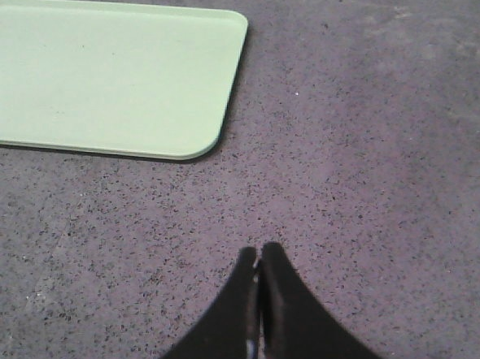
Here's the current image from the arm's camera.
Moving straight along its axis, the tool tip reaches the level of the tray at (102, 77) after 36 cm.
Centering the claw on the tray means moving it 18 cm left and 1 cm up.
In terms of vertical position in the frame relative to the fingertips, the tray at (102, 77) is further up.
